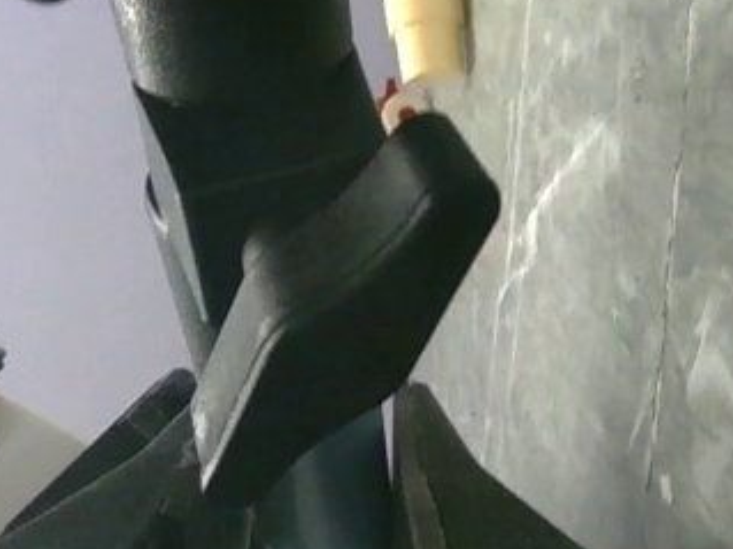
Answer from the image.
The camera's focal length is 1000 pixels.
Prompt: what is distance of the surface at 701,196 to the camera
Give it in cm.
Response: The camera is 16.4cm from the surface at 701,196.

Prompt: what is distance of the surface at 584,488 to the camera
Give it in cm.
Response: The camera is 25.4cm from the surface at 584,488.

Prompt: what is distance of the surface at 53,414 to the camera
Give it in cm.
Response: The camera is 79.6cm from the surface at 53,414.

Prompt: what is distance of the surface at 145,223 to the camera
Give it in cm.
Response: The camera is 74.2cm from the surface at 145,223.

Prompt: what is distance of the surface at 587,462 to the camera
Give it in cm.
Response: The camera is 24.9cm from the surface at 587,462.

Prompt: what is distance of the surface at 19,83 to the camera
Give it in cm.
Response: The camera is 69.6cm from the surface at 19,83.

